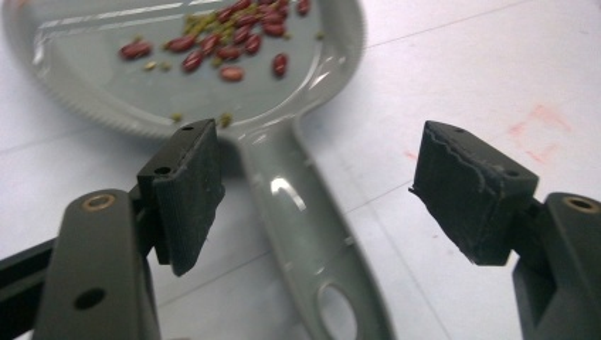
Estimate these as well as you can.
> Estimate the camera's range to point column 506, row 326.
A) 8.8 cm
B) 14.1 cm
B)
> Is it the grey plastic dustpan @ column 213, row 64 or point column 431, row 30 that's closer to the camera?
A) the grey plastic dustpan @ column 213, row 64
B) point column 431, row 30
A)
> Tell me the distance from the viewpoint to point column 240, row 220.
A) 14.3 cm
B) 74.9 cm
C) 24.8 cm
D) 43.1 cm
A)
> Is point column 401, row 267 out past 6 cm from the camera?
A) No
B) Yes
B)
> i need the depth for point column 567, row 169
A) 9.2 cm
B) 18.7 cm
B)
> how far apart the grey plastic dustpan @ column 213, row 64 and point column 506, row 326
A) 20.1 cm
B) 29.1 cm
A)
